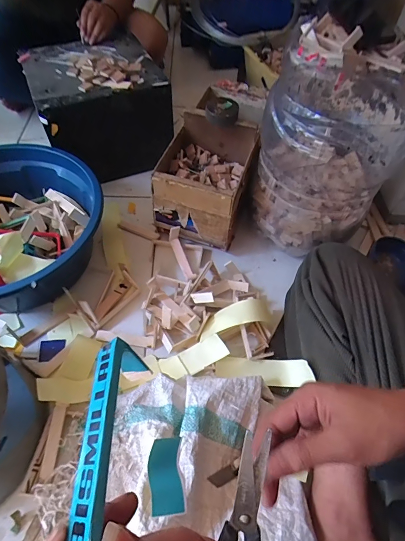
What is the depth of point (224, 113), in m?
0.61
